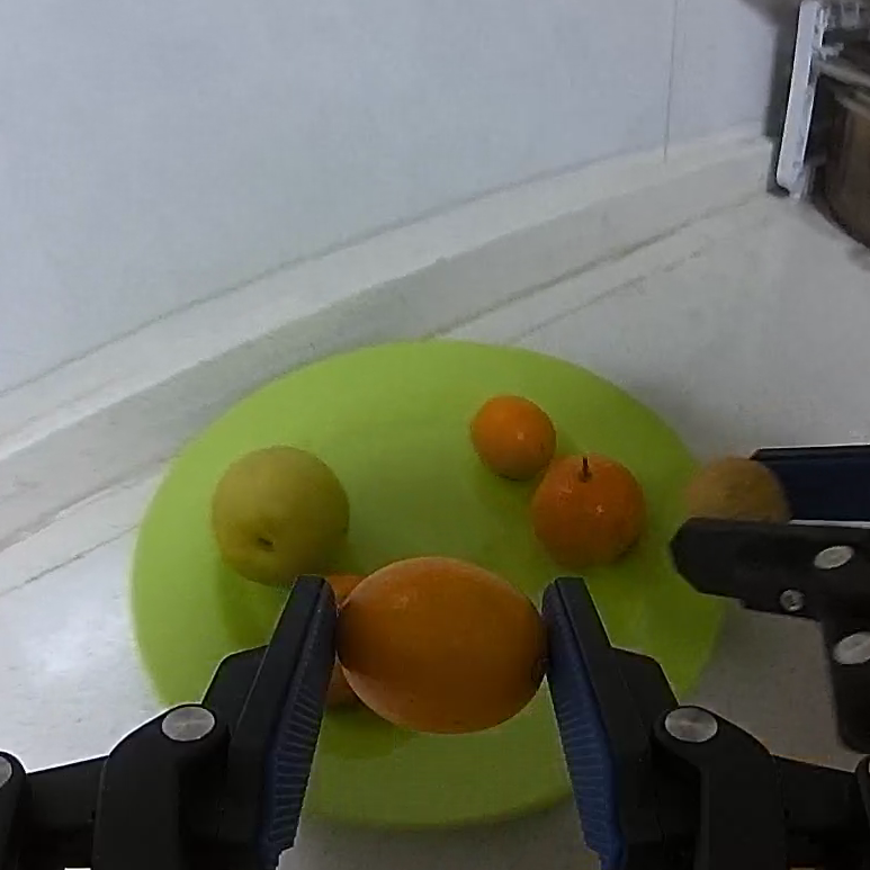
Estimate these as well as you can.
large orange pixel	x=441, y=644
